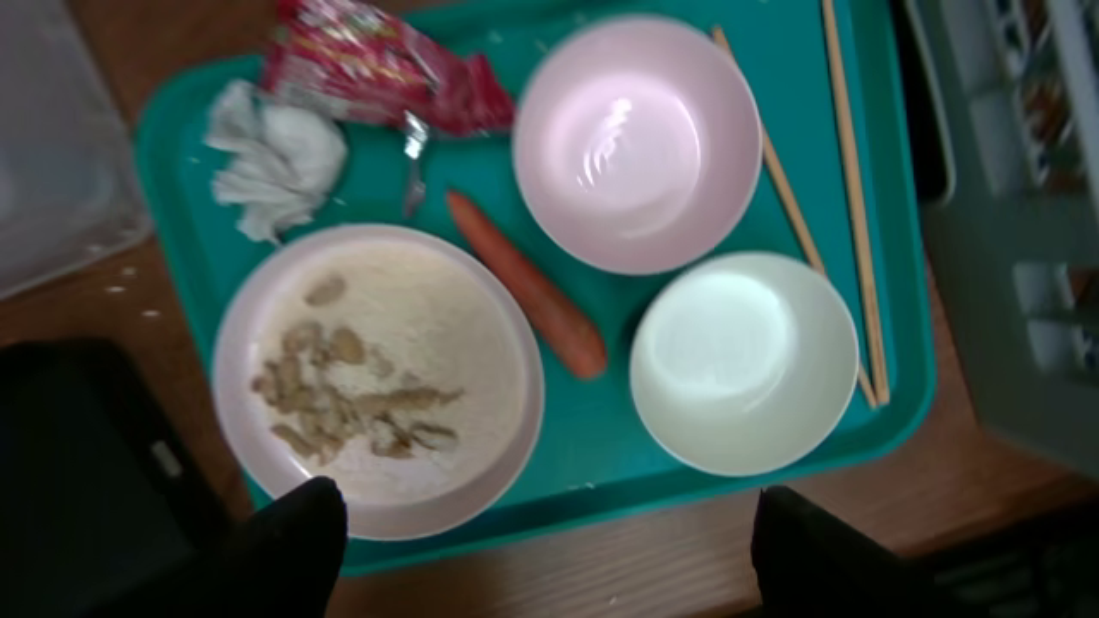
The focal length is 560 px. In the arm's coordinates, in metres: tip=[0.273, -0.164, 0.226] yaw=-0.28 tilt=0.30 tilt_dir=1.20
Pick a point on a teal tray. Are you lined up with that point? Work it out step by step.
Teal tray: at (601, 474)
Going straight down, the gripper lands at: (539, 309)
Offset right in the picture ≈ 0.039 m
Offset up in the picture ≈ -0.108 m
Picture right, in the arm's axes = (cos(yaw), sin(yaw)) = (cos(-0.28), sin(-0.28)) = (0.961, -0.276)
Picture up, in the arm's axes = (-sin(yaw), cos(yaw)) = (0.276, 0.961)
Move = offset right × picture right + offset up × picture up = 0.039 × (0.961, -0.276) + (-0.108) × (0.276, 0.961) = (0.008, -0.115) m
Target = tip + move = (0.273, -0.164) + (0.008, -0.115) = (0.281, -0.279) m
Length of the move = √(0.008² + (-0.115)²) = 0.115 m
Lined up (within 0.02 m)? 0.115 ≥ 0.02, so no
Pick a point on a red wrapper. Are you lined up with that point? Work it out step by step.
Red wrapper: at (352, 67)
Going straight down, the gripper lands at: (539, 309)
Offset right in the picture ≈ -0.094 m
Offset up in the picture ≈ 0.123 m
Picture right, in the arm's axes = (cos(yaw), sin(yaw)) = (cos(-0.28), sin(-0.28)) = (0.961, -0.276)
Picture up, in the arm's axes = (-sin(yaw), cos(yaw)) = (0.276, 0.961)
Move = offset right × picture right + offset up × picture up = -0.094 × (0.961, -0.276) + 0.123 × (0.276, 0.961) = (-0.056, 0.144) m
Target = tip + move = (0.273, -0.164) + (-0.056, 0.144) = (0.217, -0.020) m
Length of the move = √((-0.056)² + 0.144²) = 0.155 m
Lined up (within 0.02 m)? 0.155 ≥ 0.02, so no
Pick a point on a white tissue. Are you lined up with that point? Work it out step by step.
White tissue: at (287, 146)
Going straight down, the gripper lands at: (539, 309)
Offset right in the picture ≈ -0.129 m
Offset up in the picture ≈ 0.085 m
Picture right, in the arm's axes = (cos(yaw), sin(yaw)) = (cos(-0.28), sin(-0.28)) = (0.961, -0.276)
Picture up, in the arm's axes = (-sin(yaw), cos(yaw)) = (0.276, 0.961)
Move = offset right × picture right + offset up × picture up = -0.129 × (0.961, -0.276) + 0.085 × (0.276, 0.961) = (-0.101, 0.117) m
Target = tip + move = (0.273, -0.164) + (-0.101, 0.117) = (0.172, -0.047) m
Length of the move = √((-0.101)² + 0.117²) = 0.155 m
Lined up (within 0.02 m)? 0.155 ≥ 0.02, so no
